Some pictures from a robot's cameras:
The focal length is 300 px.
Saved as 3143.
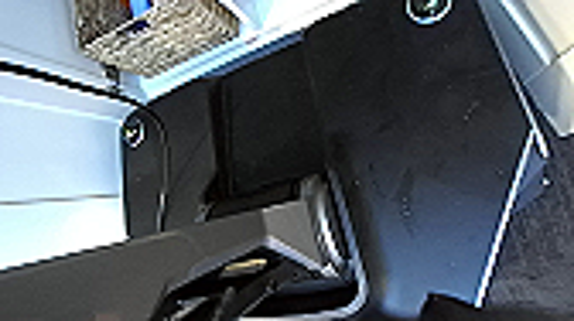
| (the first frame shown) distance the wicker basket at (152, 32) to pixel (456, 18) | 0.561 m. |
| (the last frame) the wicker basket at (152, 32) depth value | 0.628 m. |
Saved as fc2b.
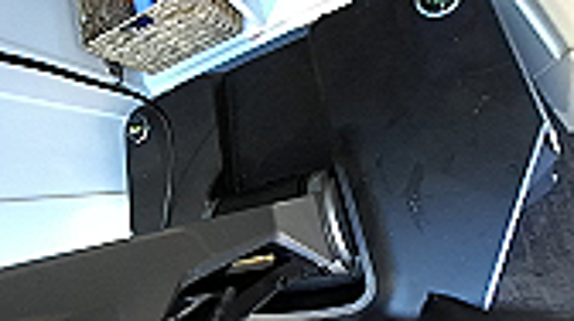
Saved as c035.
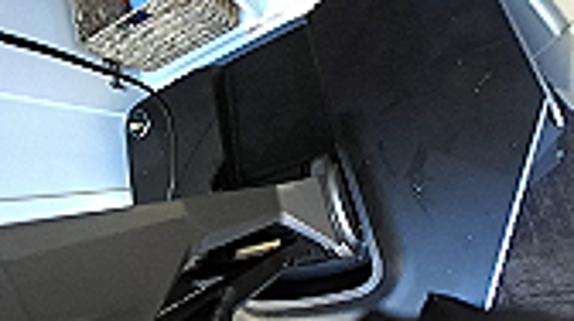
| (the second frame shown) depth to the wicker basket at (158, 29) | 0.629 m. |
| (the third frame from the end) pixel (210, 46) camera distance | 0.724 m. |
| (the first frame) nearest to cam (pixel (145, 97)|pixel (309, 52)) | Pixel (309, 52). |
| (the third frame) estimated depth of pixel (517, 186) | 0.321 m. |
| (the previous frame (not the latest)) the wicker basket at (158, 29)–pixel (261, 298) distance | 0.610 m. |
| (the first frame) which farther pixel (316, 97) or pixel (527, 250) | Pixel (527, 250). |
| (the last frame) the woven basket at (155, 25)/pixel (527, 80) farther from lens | The woven basket at (155, 25). |
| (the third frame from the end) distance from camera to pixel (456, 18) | 0.377 m. |
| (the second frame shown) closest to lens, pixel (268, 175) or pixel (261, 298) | Pixel (261, 298). |
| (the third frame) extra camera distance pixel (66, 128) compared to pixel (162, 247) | 0.469 m. |
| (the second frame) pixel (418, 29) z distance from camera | 0.392 m. |
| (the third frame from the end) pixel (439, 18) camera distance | 0.384 m. |
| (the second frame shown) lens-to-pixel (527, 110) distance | 0.331 m. |
